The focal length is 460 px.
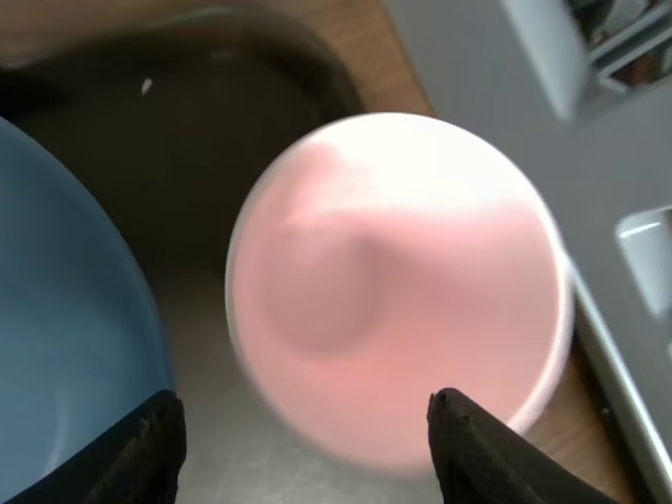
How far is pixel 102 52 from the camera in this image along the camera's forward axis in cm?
16.3

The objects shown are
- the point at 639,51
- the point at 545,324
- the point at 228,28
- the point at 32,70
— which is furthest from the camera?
the point at 228,28

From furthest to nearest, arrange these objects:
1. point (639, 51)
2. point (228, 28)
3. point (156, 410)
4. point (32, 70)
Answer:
point (228, 28)
point (32, 70)
point (639, 51)
point (156, 410)

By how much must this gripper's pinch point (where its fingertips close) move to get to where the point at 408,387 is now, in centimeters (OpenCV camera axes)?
(2.7, 0.3, 3.0)

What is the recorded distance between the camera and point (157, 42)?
6.73 inches

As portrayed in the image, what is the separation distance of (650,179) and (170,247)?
155mm

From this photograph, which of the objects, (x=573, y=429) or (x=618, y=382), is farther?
(x=573, y=429)

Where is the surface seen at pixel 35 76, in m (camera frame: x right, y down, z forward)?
(-0.111, -0.065, 0.159)

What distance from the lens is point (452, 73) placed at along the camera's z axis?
18.5 centimetres

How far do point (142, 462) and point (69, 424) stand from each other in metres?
0.102

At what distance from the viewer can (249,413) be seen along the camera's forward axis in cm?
16.7

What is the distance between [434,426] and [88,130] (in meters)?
0.155

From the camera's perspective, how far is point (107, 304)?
0.467 feet

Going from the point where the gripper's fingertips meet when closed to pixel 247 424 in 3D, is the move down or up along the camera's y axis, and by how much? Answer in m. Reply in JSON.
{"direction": "down", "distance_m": 0.030}

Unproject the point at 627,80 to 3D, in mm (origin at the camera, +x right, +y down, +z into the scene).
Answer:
(83, -49, 135)

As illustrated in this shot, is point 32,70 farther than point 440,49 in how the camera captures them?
No

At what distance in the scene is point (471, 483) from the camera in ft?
0.253

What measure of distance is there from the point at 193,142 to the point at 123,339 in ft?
0.257

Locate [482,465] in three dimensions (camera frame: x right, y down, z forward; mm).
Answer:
(22, 33, 72)

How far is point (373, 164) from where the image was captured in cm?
11.4

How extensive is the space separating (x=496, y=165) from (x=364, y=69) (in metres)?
0.110

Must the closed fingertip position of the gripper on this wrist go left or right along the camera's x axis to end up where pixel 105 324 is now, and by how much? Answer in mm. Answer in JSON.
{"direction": "left", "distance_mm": 68}

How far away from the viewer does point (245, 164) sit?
0.177 metres

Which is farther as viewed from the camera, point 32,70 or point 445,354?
point 32,70

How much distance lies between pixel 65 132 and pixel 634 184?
191mm

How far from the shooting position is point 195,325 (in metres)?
0.165

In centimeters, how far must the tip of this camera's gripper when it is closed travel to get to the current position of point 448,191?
6.4
